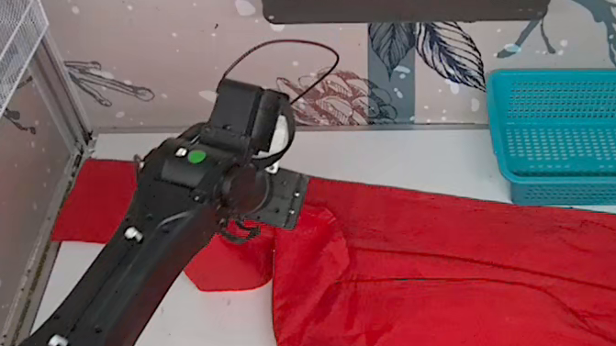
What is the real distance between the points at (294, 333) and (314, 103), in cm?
49.7
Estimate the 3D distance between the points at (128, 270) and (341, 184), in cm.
69.5
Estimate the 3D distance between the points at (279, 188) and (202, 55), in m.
0.523
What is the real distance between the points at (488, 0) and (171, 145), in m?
0.680
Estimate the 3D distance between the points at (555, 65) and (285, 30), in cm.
48.5
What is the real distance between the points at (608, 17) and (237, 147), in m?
0.762
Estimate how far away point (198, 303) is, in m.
1.017
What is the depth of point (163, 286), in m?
0.539
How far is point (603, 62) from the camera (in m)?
1.199
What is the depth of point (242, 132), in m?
0.637
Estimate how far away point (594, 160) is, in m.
1.200
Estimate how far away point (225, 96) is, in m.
0.648
